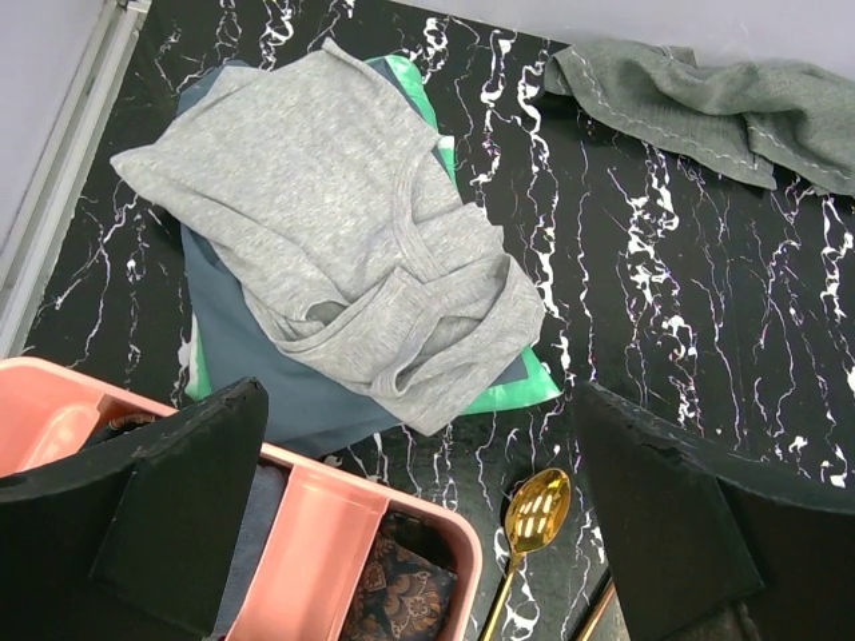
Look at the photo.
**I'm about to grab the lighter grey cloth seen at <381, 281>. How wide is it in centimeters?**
About 18.6cm.

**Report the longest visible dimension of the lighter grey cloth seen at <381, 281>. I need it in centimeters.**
I'd say 31.8cm.

